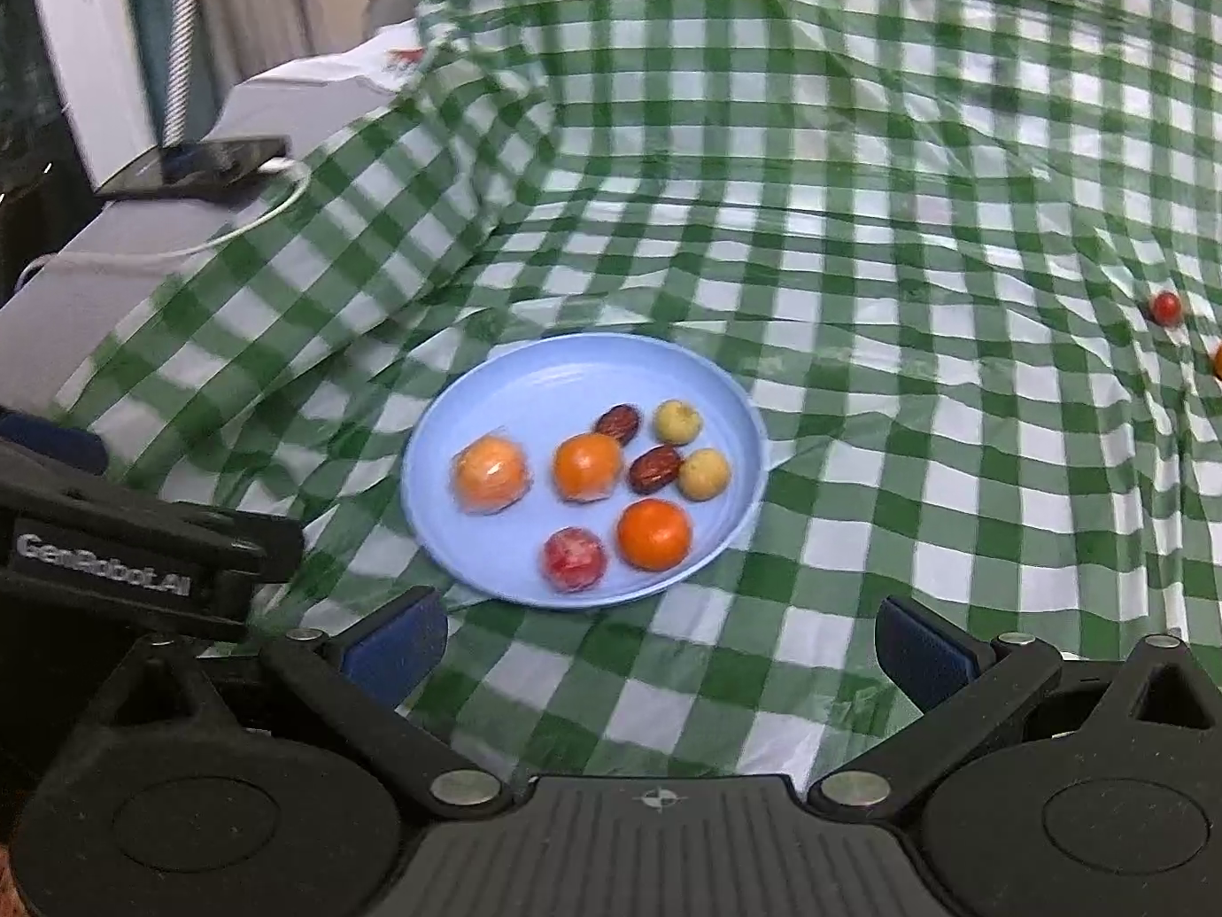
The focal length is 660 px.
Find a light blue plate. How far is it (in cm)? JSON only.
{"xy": [542, 392], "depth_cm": 41.2}
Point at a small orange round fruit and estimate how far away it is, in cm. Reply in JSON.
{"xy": [655, 528], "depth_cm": 31.9}
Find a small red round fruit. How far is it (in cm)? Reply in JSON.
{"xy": [571, 556], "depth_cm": 30.8}
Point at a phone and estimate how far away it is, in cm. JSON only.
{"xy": [217, 168], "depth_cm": 35.2}
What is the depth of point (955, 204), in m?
0.565
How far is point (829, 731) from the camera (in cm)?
26.4
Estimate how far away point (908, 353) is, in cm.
44.5
